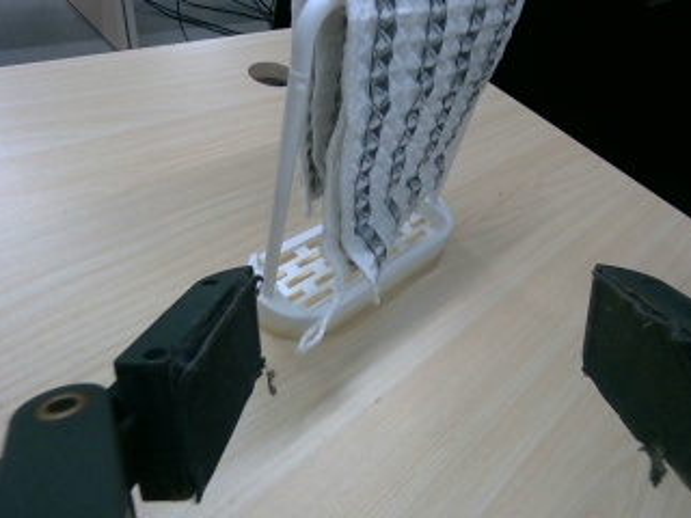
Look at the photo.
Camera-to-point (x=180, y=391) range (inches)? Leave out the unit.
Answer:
2.5
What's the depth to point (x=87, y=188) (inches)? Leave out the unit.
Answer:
13.1
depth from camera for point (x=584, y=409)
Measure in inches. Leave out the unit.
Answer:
11.3
